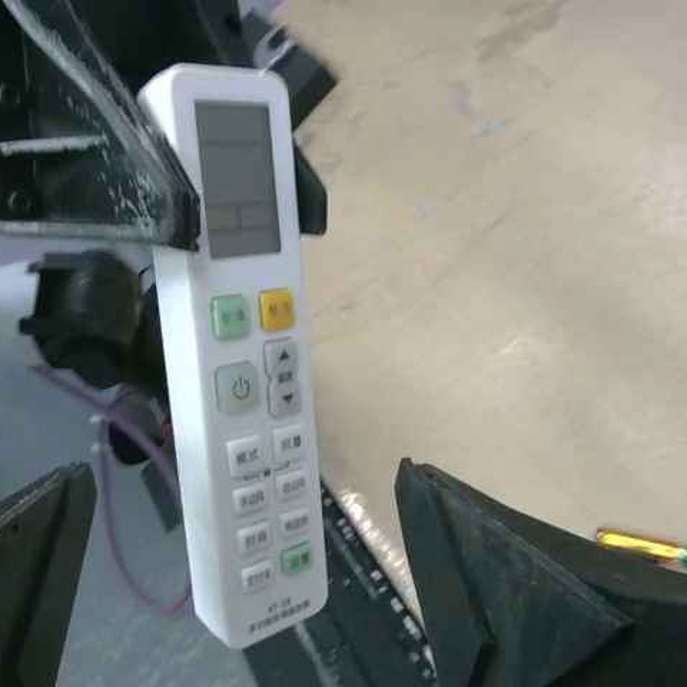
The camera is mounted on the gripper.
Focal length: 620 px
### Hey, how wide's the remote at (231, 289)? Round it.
roughly 4 centimetres

